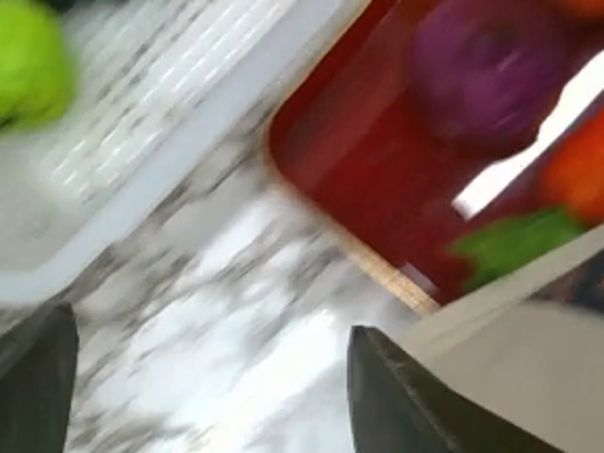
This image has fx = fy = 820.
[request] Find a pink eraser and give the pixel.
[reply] This image doesn't seem to have a pink eraser in it.
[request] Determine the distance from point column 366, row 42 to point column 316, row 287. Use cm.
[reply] Roughly 13.2 cm.
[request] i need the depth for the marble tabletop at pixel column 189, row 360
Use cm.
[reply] Roughly 43.4 cm.
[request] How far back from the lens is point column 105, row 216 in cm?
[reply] Roughly 34.1 cm.
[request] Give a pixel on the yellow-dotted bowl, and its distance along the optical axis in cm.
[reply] I don't see any yellow-dotted bowl in this image.
